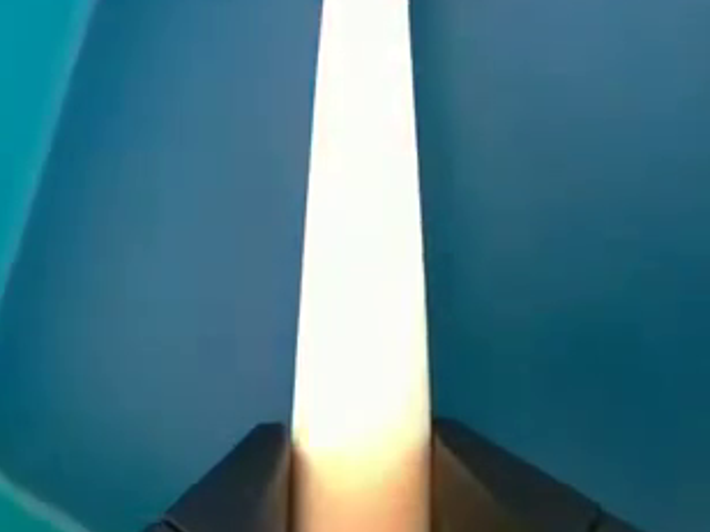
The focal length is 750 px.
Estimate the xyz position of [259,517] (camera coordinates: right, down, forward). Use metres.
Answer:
(-0.010, 0.025, 0.072)

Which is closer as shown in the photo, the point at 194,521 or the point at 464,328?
the point at 194,521

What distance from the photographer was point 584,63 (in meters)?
0.12

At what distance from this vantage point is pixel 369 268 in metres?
0.11

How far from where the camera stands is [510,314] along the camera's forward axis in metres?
0.13

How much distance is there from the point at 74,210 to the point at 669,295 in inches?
4.36

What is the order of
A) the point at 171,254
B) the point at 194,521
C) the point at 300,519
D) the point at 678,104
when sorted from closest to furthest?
1. the point at 194,521
2. the point at 300,519
3. the point at 678,104
4. the point at 171,254

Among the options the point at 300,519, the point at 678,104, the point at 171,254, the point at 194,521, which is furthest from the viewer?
the point at 171,254

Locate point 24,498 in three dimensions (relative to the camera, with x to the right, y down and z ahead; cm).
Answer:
(-7.3, 5.2, 15.6)

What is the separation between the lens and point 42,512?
0.509ft

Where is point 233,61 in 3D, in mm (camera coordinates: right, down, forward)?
(-22, -37, 138)

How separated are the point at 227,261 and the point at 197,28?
0.04 metres

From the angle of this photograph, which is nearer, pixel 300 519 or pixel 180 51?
pixel 300 519

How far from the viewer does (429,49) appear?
13.0 centimetres

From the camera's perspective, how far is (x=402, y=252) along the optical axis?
0.11 meters

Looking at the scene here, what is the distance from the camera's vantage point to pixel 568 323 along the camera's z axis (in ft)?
0.42

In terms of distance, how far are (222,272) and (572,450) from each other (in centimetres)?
7.1

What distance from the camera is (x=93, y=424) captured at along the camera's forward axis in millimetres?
151

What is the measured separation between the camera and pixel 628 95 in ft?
0.41

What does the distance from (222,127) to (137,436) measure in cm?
6.5
